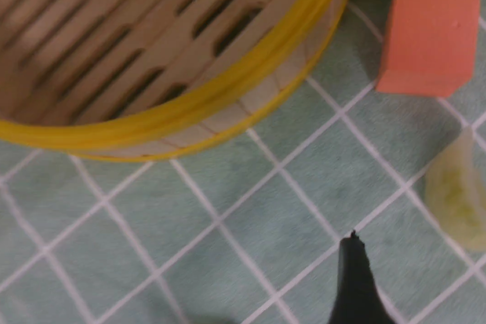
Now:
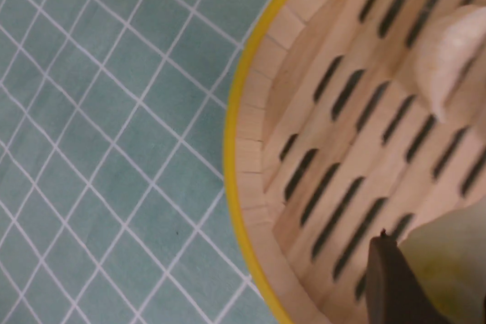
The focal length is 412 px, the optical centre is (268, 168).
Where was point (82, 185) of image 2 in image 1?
out of view
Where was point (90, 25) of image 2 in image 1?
out of view
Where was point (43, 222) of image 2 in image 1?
out of view
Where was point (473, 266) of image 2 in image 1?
on the gripper
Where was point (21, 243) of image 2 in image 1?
out of view
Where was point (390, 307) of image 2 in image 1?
on the gripper
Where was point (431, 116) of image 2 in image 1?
out of view
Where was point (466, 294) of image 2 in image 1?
on the gripper
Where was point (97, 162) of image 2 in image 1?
out of view
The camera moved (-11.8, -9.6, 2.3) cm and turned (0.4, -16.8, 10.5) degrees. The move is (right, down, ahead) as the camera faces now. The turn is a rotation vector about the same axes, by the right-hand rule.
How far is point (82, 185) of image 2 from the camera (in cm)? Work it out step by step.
Same point in image 1: out of view, so can't triangulate
Depth: about 34.8 cm
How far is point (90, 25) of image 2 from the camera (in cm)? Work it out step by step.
Same point in image 1: out of view, so can't triangulate
Depth: about 36.1 cm
